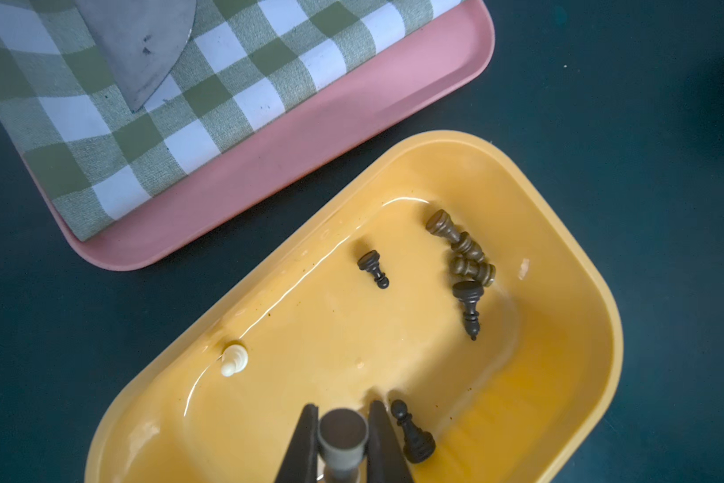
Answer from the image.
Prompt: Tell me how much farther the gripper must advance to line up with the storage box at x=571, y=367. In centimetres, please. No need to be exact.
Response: roughly 6 cm

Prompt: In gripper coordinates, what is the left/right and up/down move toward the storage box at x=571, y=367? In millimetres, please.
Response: right by 130 mm, down by 38 mm

